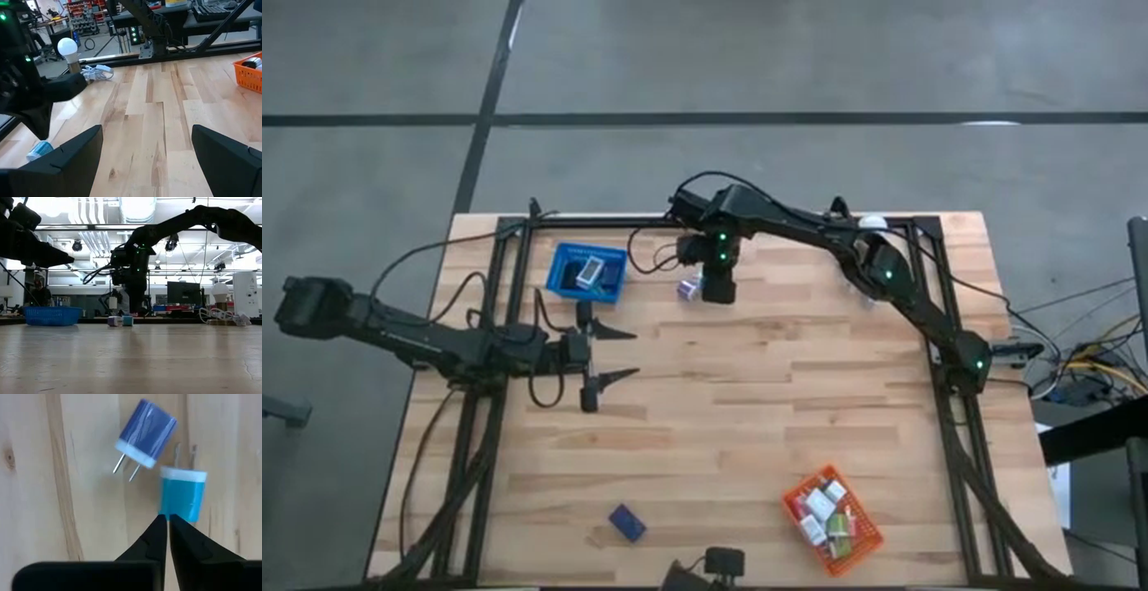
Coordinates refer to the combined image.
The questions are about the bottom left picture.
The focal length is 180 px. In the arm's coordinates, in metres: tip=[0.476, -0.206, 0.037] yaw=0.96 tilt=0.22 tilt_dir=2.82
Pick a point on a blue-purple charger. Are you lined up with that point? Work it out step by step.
Blue-purple charger: at (145, 435)
Going straight down, the gripper lands at: (169, 507)
Error right in the picture ≈ -0.017 m
Error up in the picture ≈ 0.054 m
Picture right, in the arm's axes = (cos(yaw), sin(yaw)) = (cos(0.96), sin(0.96)) = (0.574, 0.819)
Picture up, in the arm's axes = (-sin(yaw), cos(yaw)) = (-0.819, 0.574)
Move = error right × picture right + error up × picture up = -0.017 × (0.574, 0.819) + 0.054 × (-0.819, 0.574) = (-0.054, 0.017) m
Target = tip + move = (0.476, -0.206) + (-0.054, 0.017) = (0.422, -0.189) m
Length of the move = √((-0.054)² + 0.017²) = 0.057 m
Lined up (within 0.02 m)? 0.057 ≥ 0.02, so no
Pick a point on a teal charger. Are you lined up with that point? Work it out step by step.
Teal charger: at (184, 496)
Going straight down, the gripper lands at: (169, 507)
Error right in the picture ≈ 0.008 m
Error up in the picture ≈ 0.015 m
Picture right, in the arm's axes = (cos(yaw), sin(yaw)) = (cos(0.96), sin(0.96)) = (0.574, 0.819)
Picture up, in the arm's axes = (-sin(yaw), cos(yaw)) = (-0.819, 0.574)
Move = error right × picture right + error up × picture up = 0.008 × (0.574, 0.819) + 0.015 × (-0.819, 0.574) = (-0.008, 0.015) m
Target = tip + move = (0.476, -0.206) + (-0.008, 0.015) = (0.468, -0.191) m
Length of the move = √((-0.008)² + 0.015²) = 0.017 m
Lined up (within 0.02 m)? 0.017 < 0.02, so yes
